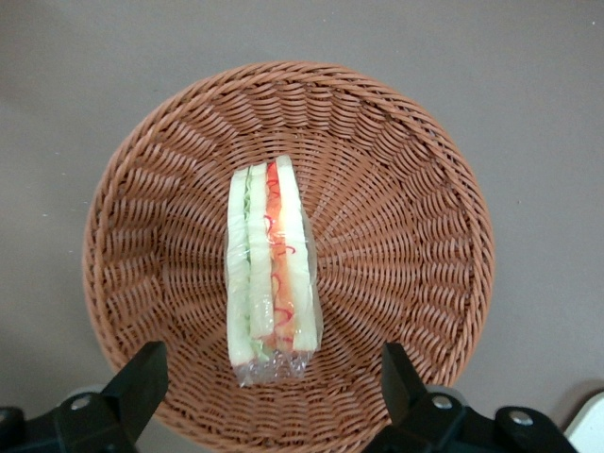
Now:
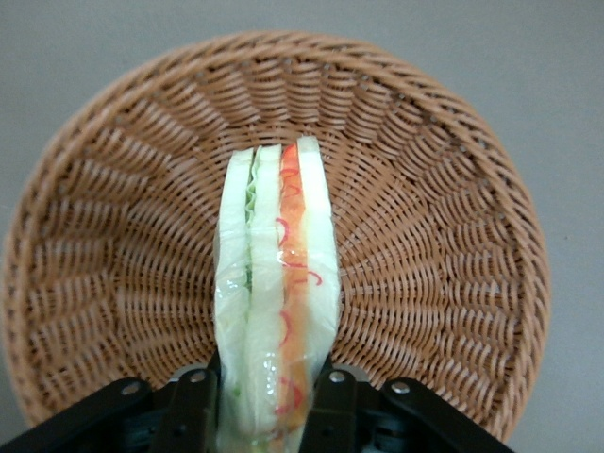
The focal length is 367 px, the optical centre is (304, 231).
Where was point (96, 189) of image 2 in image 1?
[144, 190]
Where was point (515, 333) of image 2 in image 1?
[470, 277]
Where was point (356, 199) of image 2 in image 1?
[341, 183]
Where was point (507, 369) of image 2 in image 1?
[466, 305]
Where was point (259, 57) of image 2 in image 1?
[257, 82]
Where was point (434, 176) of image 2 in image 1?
[401, 160]
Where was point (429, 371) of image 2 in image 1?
[412, 316]
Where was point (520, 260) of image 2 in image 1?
[468, 219]
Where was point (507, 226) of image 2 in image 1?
[456, 194]
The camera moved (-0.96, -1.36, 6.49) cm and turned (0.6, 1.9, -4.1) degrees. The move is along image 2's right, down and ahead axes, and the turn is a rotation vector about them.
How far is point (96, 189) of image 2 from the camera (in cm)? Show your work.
Match in image 1: (144, 190)
Lens distortion: small
Without the rotation = (144, 190) rotated by (-0.6, -1.9, 4.1) degrees = (133, 181)
Parallax in x = 133 − 96 = 37 px
Pixels from centre = 133 − 304 = -171 px
Depth = (focal length × move right − pixels from centre × move ahead) ÷ parallax = (367 × (-0.96) − (-171) × 6.49) ÷ 37 = (-352.32 − (-1109.79)) ÷ 37 = 757.47 ÷ 37 = 20.5 cm
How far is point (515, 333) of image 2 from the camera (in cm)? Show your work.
Match in image 1: (470, 277)
Lens distortion: small
Without the rotation = (470, 277) rotated by (-0.6, -1.9, 4.1) degrees = (452, 291)
Parallax in x = 452 − 515 = -63 px
Pixels from centre = 452 − 304 = 148 px
Depth = (focal length × move right − pixels from centre × move ahead) ÷ parallax = (367 × (-0.96) − 148 × 6.49) ÷ (-63) = (-352.32 − 960.52) ÷ (-63) = -1312.84 ÷ (-63) = 20.8 cm
